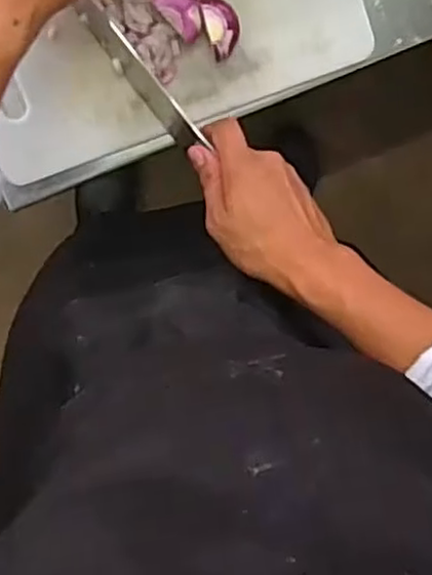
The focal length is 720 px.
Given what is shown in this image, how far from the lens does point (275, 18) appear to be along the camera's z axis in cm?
58.1

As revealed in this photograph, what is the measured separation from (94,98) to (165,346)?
0.797 ft

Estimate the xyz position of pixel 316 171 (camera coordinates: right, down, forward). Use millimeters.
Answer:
(193, -223, 1363)

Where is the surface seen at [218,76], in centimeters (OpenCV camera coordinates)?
(0.2, -17.6, 58.4)

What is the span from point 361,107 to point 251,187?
92.0 centimetres

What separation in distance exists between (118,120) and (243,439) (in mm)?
357

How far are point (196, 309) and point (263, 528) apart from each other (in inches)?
10.18

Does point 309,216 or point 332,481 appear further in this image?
point 309,216

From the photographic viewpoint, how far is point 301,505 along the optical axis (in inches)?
10.41

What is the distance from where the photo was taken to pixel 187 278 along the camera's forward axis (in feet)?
1.89

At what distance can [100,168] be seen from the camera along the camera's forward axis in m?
0.61

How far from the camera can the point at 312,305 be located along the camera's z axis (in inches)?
19.14

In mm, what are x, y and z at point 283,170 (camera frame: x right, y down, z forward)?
(51, -88, 532)

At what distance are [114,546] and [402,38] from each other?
488mm

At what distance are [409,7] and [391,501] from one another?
46.3 centimetres

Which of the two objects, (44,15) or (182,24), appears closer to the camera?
(44,15)

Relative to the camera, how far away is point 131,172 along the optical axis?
1.38m

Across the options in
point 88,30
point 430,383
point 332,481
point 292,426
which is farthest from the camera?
point 88,30

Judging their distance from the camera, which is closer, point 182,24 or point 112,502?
point 112,502

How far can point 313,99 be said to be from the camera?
1325mm

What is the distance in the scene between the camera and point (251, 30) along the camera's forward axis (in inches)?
22.88

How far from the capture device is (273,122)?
128.9cm

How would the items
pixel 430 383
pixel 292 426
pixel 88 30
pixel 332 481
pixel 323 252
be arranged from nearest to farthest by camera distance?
pixel 332 481 → pixel 292 426 → pixel 430 383 → pixel 323 252 → pixel 88 30
